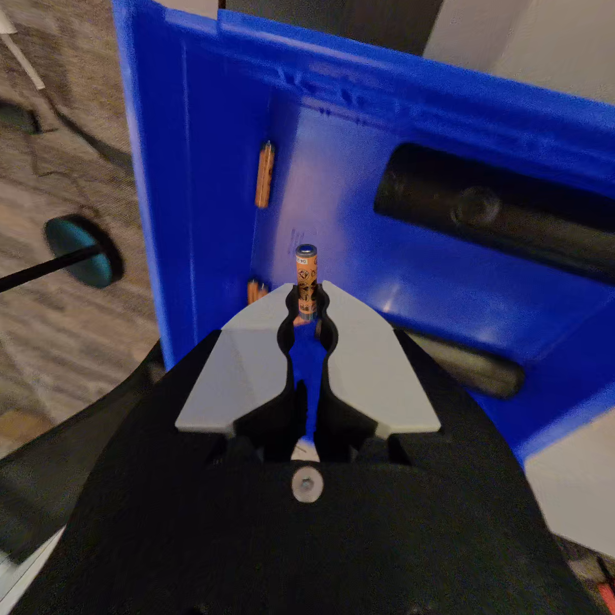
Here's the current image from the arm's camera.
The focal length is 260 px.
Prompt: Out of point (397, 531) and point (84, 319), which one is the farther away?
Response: It's point (84, 319).

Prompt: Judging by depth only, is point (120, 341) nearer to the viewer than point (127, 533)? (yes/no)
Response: No

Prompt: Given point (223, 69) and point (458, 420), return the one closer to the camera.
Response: It's point (458, 420).

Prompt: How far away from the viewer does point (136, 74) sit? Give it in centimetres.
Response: The camera is 9.1 cm from point (136, 74).

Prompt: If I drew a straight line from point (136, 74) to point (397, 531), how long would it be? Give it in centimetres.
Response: I get 14.9 cm.

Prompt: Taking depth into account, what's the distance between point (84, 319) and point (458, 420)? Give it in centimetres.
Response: 222.3 cm

